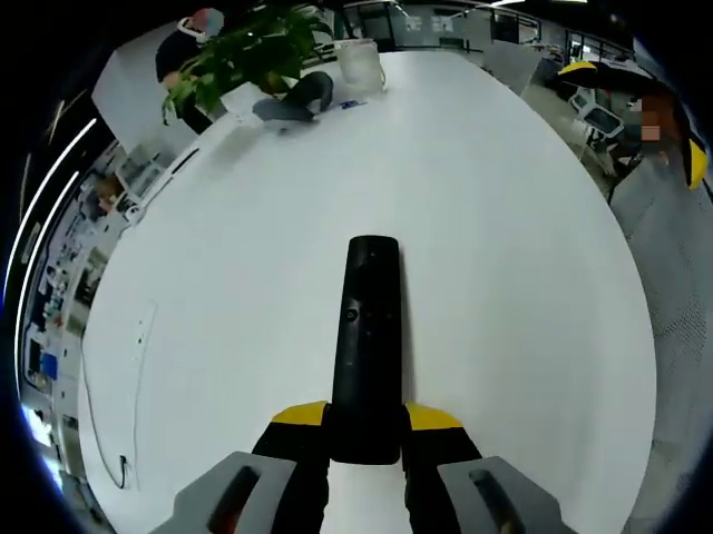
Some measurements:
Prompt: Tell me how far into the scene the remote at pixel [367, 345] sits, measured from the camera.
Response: Estimated at 12.1 cm.

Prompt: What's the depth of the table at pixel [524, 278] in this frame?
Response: I'd say 15.3 cm.

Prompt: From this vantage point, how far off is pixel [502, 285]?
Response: About 15.5 cm from the camera.

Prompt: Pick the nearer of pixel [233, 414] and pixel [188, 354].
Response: I'd say pixel [233, 414].

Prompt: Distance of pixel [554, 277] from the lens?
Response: It's 14.7 cm away.

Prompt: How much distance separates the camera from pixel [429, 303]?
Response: The camera is 16.1 cm from pixel [429, 303].

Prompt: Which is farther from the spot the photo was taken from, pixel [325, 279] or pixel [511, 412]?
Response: Pixel [325, 279] sits farther back.

